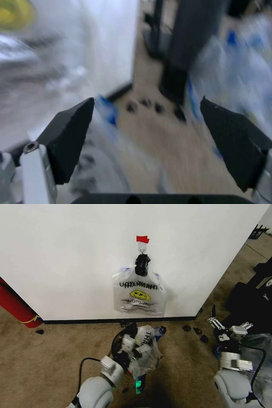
1. Tell me how far into the scene the spot at (83,12) sits, measured from the camera. [millimeters] A rough figure will do.
about 427 millimeters
2. Work out how far the spot at (56,56) is from the camera's viewpoint. [millimeters] A rough figure will do.
about 333 millimeters
3. How far away from the viewer does the spot at (179,60) sit, in millimeters? A rough figure will do.
about 698 millimeters
4. What's the depth to the spot at (56,97), in millimeters? A rough figure will do.
about 368 millimeters
5. Which one is farther, camera-wise: the spot at (73,50) or the spot at (139,149)?
the spot at (139,149)
6. What is the distance between the spot at (56,56) and the spot at (265,86), measured point to point, in millimeters? A rough figure will do.
about 656 millimeters
7. What's the distance from my viewpoint to the spot at (265,86), in millimeters? A rough figure will do.
about 466 millimeters
